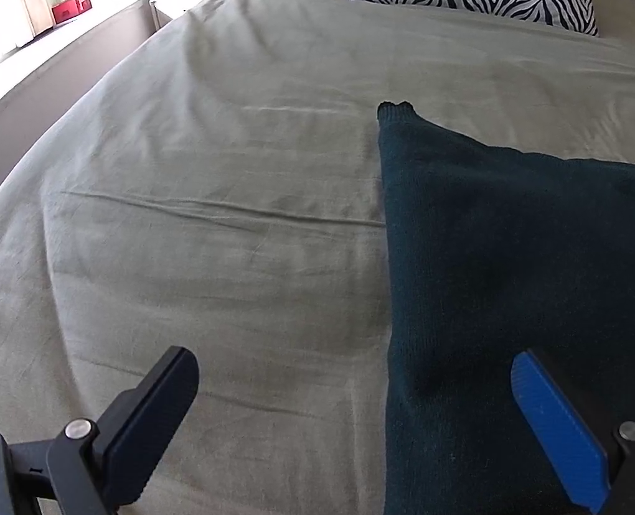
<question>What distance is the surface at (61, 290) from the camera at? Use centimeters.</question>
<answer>about 25.6 centimeters</answer>
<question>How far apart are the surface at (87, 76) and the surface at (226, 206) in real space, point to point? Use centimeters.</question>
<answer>about 149.3 centimeters</answer>
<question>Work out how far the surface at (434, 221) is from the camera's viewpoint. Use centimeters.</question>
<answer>about 22.7 centimeters</answer>
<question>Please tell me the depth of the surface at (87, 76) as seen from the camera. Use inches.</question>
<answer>about 49.3 inches</answer>
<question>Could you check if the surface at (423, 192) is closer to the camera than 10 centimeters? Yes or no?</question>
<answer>no</answer>
